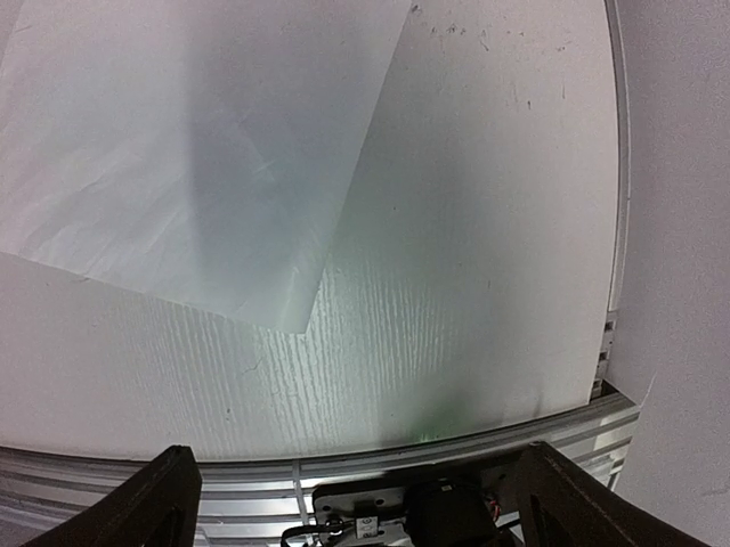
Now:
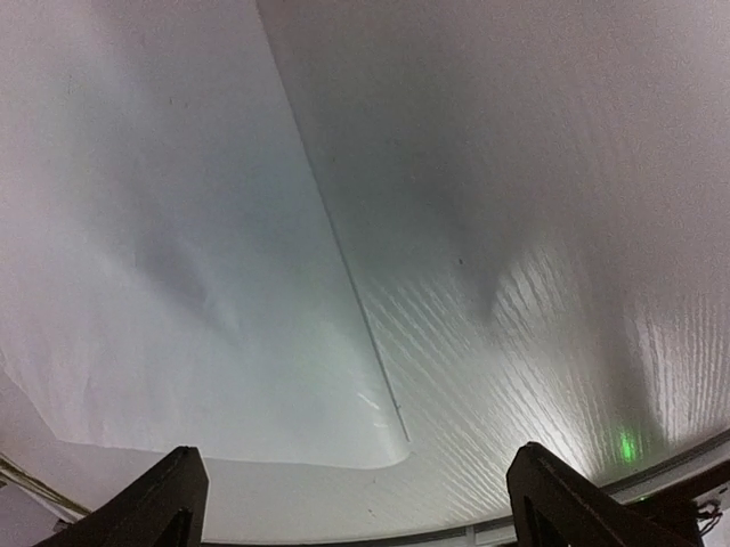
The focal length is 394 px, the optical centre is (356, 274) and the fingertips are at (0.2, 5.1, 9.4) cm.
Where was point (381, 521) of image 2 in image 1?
[229, 431]
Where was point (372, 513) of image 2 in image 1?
[229, 414]
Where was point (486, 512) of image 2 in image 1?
[317, 445]
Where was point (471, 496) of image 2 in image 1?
[316, 414]
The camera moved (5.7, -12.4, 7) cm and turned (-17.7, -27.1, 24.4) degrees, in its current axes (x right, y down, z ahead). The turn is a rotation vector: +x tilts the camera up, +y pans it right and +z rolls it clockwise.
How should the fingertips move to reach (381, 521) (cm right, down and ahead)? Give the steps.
Same point in image 1: (229, 431)
Lens distortion: too large to triangulate
Estimated depth ≈ 21.0 cm
Right of the camera ≈ 1.5 cm
Down from the camera ≈ 15.3 cm
From the fingertips = (right, down, depth) - fingertips = (1.5, 15.3, 21.0) - (0.2, 5.1, 9.4) = (1.3, 10.2, 11.6) cm
Between the fingers? no
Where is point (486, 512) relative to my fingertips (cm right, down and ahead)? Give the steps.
Same point in image 1: (317, 445)
Lens distortion: too large to triangulate
Estimated depth ≈ 19.0 cm
Right of the camera ≈ 7.5 cm
Down from the camera ≈ 13.7 cm
From the fingertips = (right, down, depth) - fingertips = (7.5, 13.7, 19.0) - (0.2, 5.1, 9.4) = (7.3, 8.6, 9.6) cm
Between the fingers? no
